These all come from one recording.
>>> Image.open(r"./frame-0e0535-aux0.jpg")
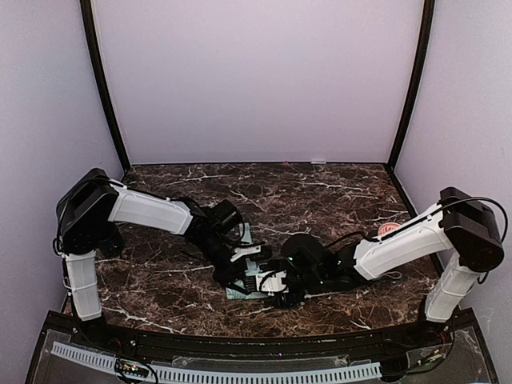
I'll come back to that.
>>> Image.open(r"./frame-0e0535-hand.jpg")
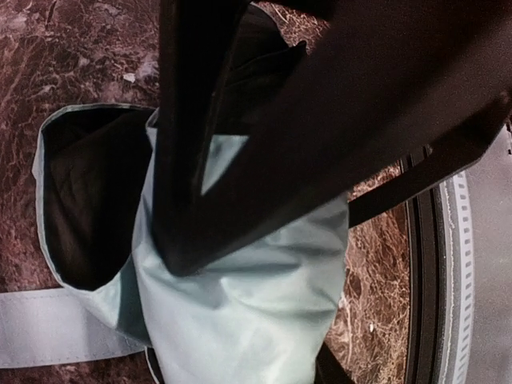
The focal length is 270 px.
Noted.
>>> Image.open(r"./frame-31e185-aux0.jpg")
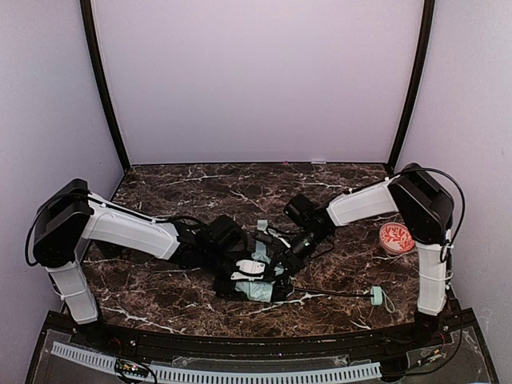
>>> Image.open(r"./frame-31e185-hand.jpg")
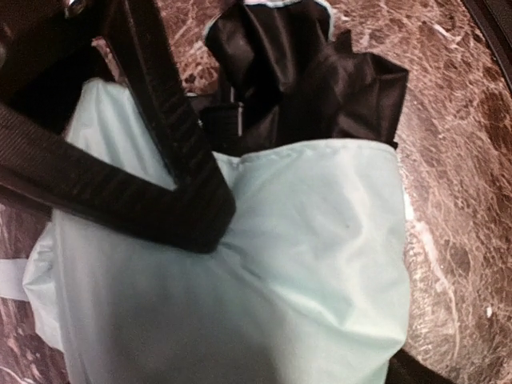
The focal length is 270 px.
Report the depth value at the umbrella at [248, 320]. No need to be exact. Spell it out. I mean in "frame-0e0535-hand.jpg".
Five centimetres.
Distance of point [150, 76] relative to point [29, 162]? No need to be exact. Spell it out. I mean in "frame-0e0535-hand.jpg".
Six centimetres.
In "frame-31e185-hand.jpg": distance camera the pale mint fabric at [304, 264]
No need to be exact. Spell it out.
Six centimetres.
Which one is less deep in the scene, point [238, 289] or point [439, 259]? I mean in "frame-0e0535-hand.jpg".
Point [238, 289].
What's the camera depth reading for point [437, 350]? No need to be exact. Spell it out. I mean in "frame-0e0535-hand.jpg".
Seventeen centimetres.
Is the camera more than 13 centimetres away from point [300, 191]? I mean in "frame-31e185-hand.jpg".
No.
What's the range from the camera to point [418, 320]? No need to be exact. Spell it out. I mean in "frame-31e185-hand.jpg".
Nine centimetres.
